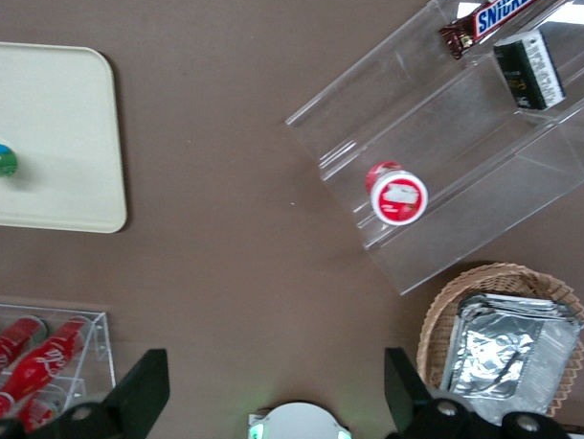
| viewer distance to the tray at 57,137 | 54.9 cm |
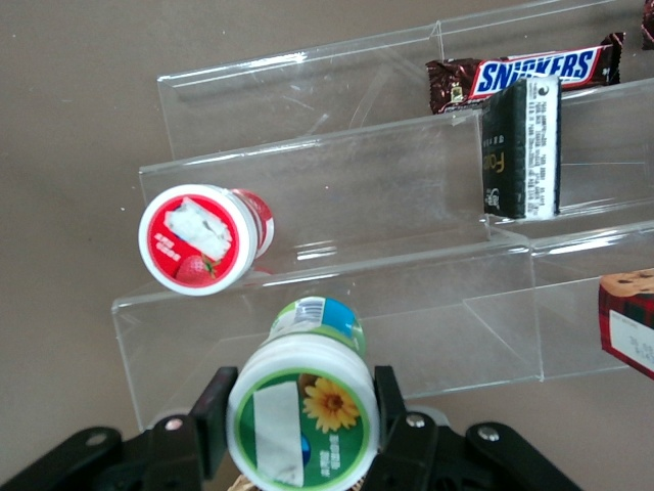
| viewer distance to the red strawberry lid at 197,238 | 18.8 cm |
